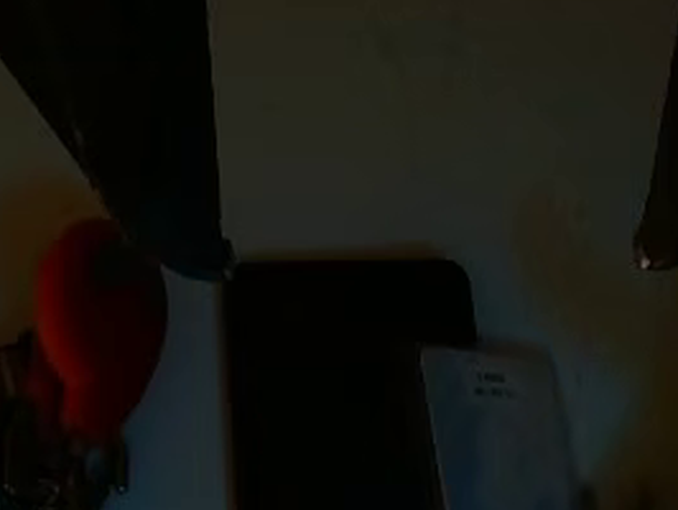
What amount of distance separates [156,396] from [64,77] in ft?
0.635

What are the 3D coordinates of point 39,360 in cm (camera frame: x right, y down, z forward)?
(-7.2, 2.6, 24.5)

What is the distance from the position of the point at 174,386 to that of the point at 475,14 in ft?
0.500

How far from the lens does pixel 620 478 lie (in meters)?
0.292

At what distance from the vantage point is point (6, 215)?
10.53 inches

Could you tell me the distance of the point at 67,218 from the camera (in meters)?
0.272

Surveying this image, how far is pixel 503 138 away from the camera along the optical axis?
0.318 metres

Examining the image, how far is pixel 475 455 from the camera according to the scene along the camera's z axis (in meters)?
0.270

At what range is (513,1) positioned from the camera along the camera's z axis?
33.5 centimetres

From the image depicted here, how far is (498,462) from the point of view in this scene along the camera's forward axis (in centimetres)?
27.3

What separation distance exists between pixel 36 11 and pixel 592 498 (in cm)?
24.8

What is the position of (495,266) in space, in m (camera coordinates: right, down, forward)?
(0.046, 0.004, 0.304)

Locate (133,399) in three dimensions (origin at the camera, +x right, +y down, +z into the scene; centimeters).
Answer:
(-5.1, 3.6, 24.9)

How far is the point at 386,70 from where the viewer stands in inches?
12.39

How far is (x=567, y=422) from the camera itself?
293 millimetres
